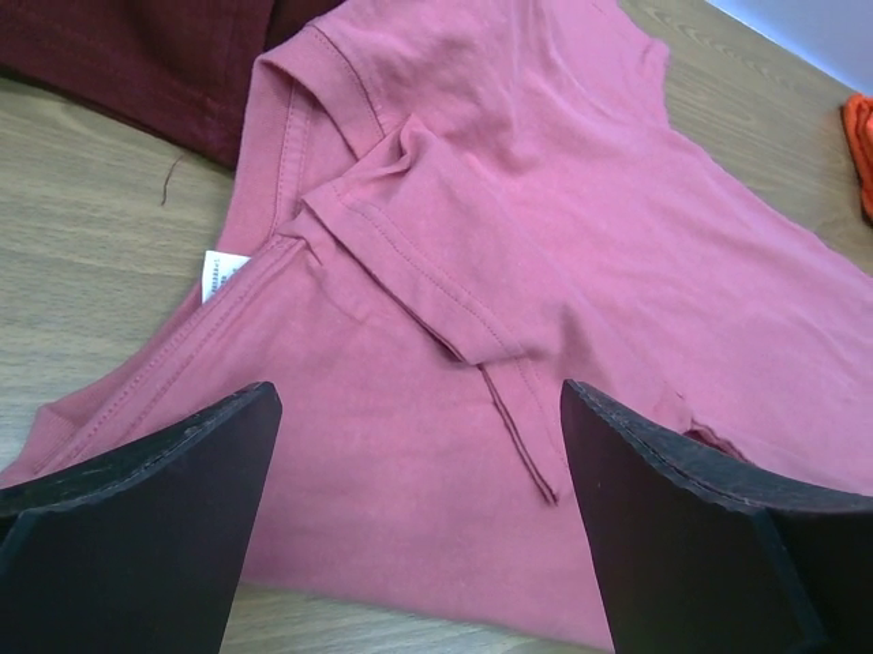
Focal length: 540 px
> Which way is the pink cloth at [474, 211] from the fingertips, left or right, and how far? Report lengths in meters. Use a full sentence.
Laterally, the pink cloth at [474, 211] lies away from the gripper tips by 0.021 meters to the right.
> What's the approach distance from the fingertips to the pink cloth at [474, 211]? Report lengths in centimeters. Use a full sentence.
Counting only the direction the gripper points, the pink cloth at [474, 211] is ahead of the jaw tips by 10.3 centimeters.
